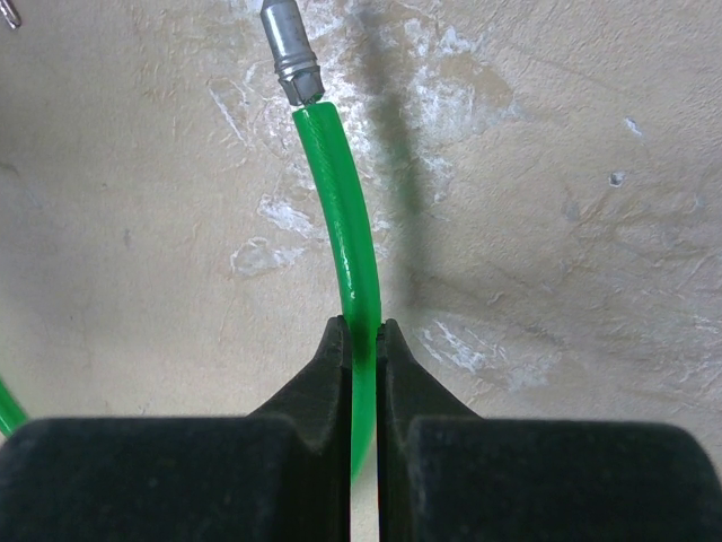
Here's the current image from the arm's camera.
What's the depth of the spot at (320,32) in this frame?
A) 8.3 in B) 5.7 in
B) 5.7 in
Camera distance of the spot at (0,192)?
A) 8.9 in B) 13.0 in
A) 8.9 in
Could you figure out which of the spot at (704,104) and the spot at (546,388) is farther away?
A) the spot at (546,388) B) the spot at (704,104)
A) the spot at (546,388)
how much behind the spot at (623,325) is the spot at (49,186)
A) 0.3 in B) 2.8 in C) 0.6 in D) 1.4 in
B) 2.8 in
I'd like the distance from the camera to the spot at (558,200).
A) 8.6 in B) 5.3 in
B) 5.3 in
